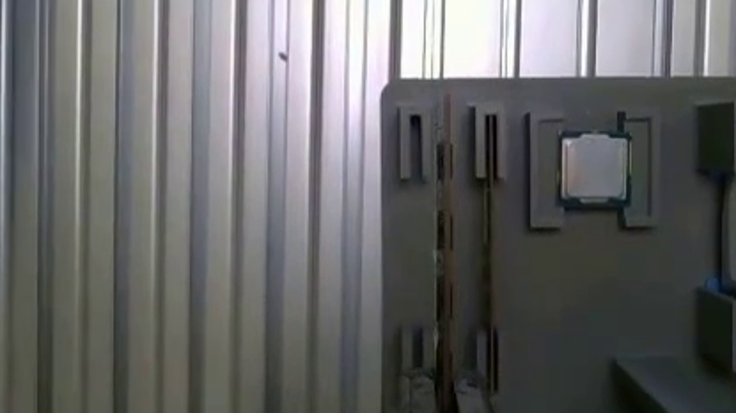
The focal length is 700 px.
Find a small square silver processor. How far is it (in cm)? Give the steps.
Pixel: (593, 158)
Edge pixels: (594, 133), (594, 204)
Size in the image = 204 - 133 = 71 px
Actual size ~ 3.4 cm
Distance = focal length * actual size / size in the image = 700 * 3.4 / 71 = 33.5 cm
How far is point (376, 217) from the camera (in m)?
0.358
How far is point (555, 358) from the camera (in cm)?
35.5
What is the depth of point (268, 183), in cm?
35.8
